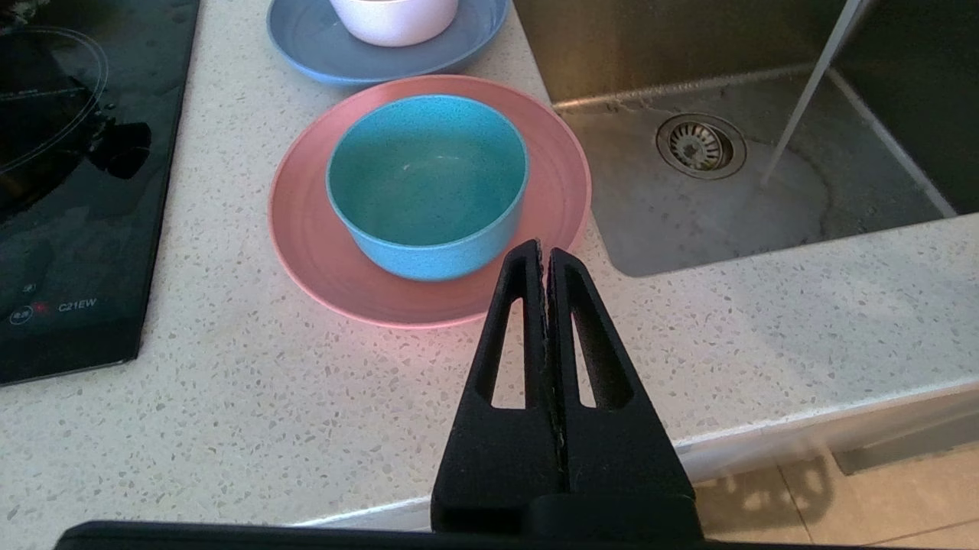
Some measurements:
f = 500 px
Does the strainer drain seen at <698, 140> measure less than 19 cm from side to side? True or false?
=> true
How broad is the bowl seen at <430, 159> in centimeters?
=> 10.3 cm
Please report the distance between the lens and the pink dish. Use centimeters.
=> 27.0 cm
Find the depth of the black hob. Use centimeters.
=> 41.5 cm
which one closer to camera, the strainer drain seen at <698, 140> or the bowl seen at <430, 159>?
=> the bowl
